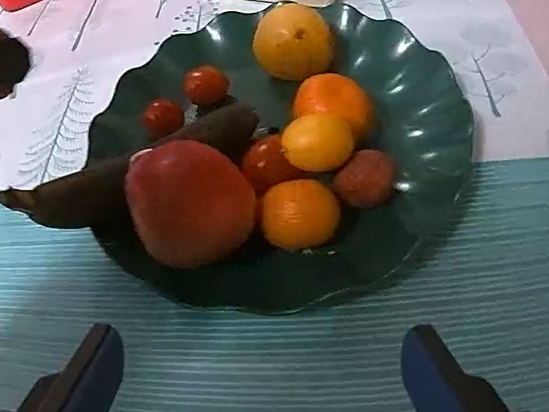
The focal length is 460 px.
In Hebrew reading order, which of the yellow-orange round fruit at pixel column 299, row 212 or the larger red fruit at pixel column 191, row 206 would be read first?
The yellow-orange round fruit.
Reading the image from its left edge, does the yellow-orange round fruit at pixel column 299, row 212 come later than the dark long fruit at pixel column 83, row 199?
Yes.
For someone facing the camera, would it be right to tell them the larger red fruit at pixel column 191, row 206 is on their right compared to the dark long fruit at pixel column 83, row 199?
No.
